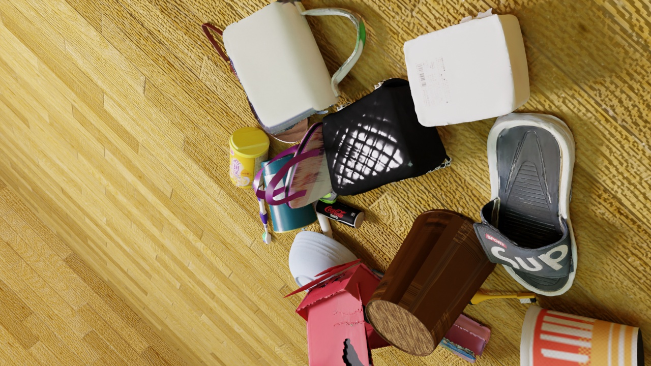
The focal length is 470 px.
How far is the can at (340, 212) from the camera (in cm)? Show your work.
Edges: (316, 203), (363, 221)
Actual size ≈ 8.4 cm
Size in pixels = √((363 - 316)² + (221 - 203)²) = 50 px
Depth = focal length · actual size / size in pixels = 470 · 8.4 / 50 = 79.0 cm
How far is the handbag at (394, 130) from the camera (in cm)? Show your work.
Edges: (328, 168), (436, 128)
Actual size ≈ 15.0 cm
Size in pixels = √((436 - 328)² + (168 - 128)²) = 115 px
Depth = focal length · actual size / size in pixels = 470 · 15.0 / 115 = 61.3 cm
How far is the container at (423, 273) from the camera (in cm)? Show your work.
Edges: (471, 220), (384, 339)
Actual size ≈ 20.4 cm
Size in pixels = √((471 - 384)² + (339 - 220)²) = 147 px
Depth = focal length · actual size / size in pixels = 470 · 20.4 / 147 = 65.2 cm
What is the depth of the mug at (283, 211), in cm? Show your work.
Edges: (278, 159), (296, 229)
Actual size ≈ 12.3 cm
Size in pixels = √((296 - 278)² + (229 - 159)²) = 72 px
Depth = focal length · actual size / size in pixels = 470 · 12.3 / 72 = 80.3 cm
